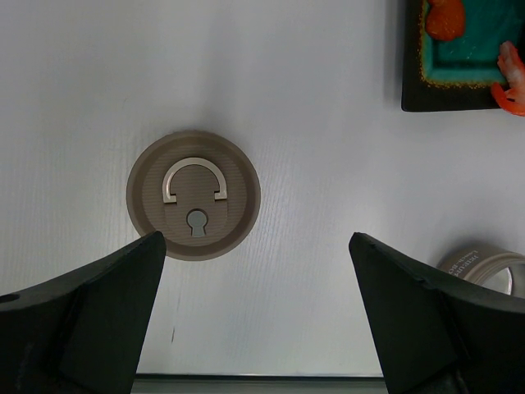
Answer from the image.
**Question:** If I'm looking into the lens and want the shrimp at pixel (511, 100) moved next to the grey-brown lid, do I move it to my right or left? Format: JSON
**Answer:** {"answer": "right"}

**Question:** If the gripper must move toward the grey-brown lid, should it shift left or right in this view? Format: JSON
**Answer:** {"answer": "left"}

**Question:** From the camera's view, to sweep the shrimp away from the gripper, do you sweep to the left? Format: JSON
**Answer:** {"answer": "no"}

